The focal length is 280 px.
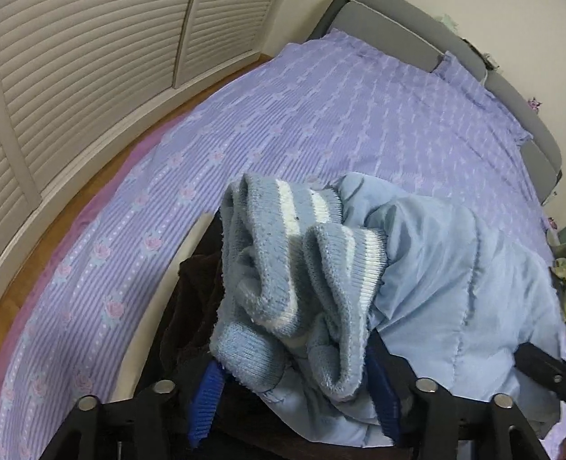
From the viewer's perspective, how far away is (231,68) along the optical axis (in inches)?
63.01

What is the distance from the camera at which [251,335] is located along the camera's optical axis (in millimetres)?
90

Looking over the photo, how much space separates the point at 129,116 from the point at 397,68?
4.080 feet

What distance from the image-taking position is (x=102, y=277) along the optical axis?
0.264 metres

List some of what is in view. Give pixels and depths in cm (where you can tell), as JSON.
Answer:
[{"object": "grey headboard", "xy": [412, 23]}, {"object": "pants", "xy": [444, 281], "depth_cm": 10.4}, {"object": "bed", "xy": [305, 105], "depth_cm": 58.5}]

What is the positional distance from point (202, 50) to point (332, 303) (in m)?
1.601

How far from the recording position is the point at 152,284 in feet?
0.921

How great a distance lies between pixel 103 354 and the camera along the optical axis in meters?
0.222

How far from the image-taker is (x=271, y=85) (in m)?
0.606

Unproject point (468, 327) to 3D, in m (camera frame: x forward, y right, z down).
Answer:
(0.101, 0.086, 0.043)

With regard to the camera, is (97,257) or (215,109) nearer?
(97,257)

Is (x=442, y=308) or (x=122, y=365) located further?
(x=122, y=365)

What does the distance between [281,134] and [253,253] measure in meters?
0.439

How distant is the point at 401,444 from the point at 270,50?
2296 millimetres

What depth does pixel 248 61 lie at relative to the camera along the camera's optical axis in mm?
1760

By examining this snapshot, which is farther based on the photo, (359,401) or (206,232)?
(206,232)

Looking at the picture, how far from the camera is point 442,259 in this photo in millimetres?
104

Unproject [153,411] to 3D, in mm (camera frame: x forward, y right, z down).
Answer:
(57, -36, 48)
